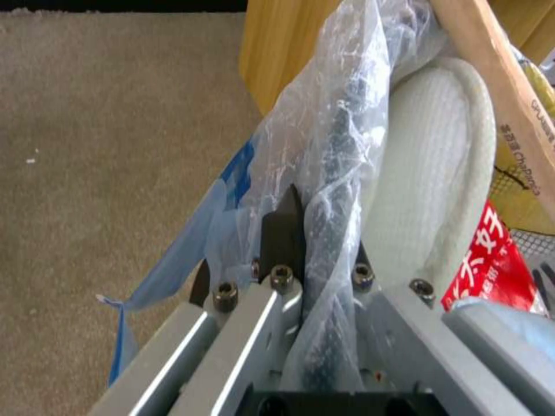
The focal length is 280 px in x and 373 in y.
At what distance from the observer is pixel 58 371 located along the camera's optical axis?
1.187ft

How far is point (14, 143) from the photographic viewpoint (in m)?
0.492

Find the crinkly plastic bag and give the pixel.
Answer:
(340, 115)

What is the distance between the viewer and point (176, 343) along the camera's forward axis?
77 millimetres

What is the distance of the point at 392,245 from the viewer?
0.459ft

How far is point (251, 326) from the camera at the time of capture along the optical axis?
7.9 cm

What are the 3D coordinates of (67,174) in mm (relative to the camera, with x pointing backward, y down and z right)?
(-493, -47, -369)

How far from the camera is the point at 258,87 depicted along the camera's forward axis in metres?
0.738

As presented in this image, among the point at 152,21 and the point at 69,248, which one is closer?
the point at 69,248

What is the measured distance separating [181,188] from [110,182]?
0.125 metres

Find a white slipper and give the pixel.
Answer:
[433,184]

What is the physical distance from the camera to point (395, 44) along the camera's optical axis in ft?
0.446

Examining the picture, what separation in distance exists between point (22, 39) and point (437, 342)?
0.859m

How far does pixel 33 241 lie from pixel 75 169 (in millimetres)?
120

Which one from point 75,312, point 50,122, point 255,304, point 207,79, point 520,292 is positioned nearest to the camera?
point 255,304

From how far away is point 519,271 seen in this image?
17.6 cm

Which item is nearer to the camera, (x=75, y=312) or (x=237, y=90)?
(x=75, y=312)

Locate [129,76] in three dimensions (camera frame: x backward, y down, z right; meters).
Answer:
(-0.655, -0.236, -0.344)

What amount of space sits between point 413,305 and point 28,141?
0.653 meters
